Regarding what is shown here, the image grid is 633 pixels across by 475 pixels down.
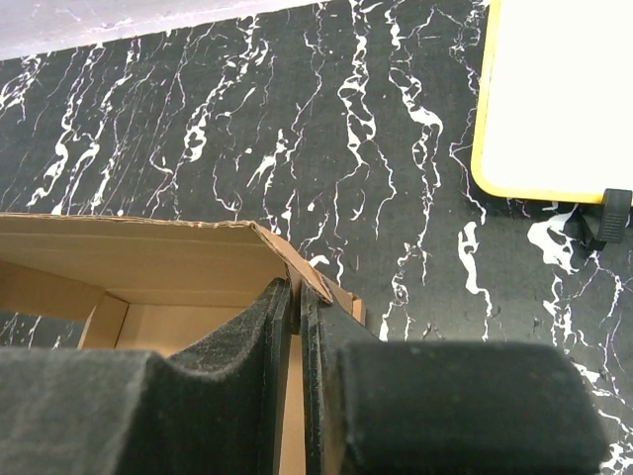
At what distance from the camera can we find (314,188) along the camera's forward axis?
0.322 metres

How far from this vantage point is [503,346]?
34mm

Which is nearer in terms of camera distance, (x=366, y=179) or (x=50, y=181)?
(x=366, y=179)

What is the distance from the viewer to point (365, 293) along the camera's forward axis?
0.275 m

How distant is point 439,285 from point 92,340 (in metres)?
0.255

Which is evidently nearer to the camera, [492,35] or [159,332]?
[492,35]

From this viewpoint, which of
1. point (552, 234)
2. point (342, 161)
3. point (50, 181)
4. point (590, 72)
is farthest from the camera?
point (50, 181)

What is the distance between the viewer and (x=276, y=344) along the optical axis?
0.328ft

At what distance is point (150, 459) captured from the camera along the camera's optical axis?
0.035 metres

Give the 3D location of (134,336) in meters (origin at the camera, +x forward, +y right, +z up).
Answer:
(0.301, -0.142, -0.074)

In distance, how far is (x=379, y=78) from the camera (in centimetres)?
35.4

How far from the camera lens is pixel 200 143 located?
378 millimetres

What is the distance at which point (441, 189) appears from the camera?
0.293 m

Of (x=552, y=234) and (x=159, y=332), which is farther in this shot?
(x=159, y=332)

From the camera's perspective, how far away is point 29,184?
41.9 centimetres

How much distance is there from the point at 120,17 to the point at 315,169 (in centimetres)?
37.3

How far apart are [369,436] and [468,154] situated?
301 millimetres

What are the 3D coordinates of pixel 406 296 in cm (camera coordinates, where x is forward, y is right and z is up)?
(26.7, 6.1, -3.8)

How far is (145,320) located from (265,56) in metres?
0.287

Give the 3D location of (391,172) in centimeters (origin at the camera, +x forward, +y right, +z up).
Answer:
(31.0, 5.9, 5.5)

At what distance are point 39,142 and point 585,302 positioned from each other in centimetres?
55.2

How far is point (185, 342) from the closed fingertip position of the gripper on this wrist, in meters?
0.174

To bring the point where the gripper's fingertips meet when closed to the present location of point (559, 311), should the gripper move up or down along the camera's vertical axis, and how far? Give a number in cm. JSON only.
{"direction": "down", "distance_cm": 2.7}

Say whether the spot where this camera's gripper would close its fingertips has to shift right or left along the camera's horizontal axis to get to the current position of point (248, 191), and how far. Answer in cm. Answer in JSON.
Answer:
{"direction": "left", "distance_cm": 5.1}

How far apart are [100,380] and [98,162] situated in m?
0.438

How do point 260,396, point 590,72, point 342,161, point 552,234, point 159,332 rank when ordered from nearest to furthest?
1. point 260,396
2. point 590,72
3. point 552,234
4. point 159,332
5. point 342,161

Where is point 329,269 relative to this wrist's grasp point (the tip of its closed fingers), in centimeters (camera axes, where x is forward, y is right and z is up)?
(14.0, 1.7, -0.4)
